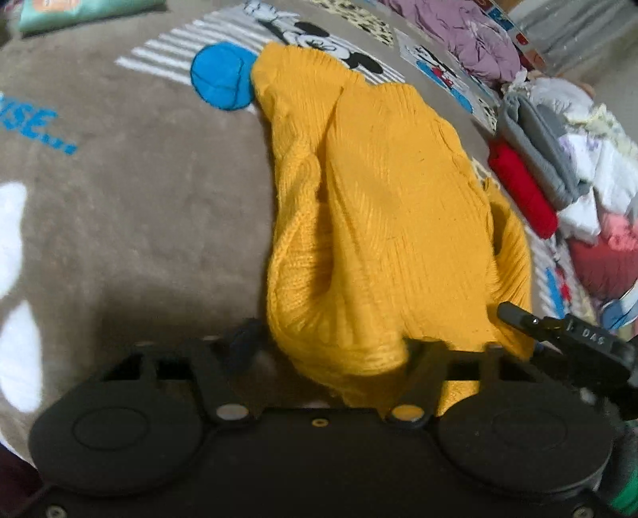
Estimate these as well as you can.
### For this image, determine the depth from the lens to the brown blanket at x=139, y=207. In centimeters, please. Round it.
15 centimeters

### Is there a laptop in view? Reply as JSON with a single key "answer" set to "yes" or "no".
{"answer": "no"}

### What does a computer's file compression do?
It encodes a file's data so that it takes up less storage space.

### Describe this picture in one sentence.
A black gripper is held over a crumpled yellow knitted garment on a grey-brown cartoon-print bedspread, with piles of other clothes and fabric at the upper right.

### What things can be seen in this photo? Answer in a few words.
Yellow knitwear, patterned bedspread, piled clothes, black gripper

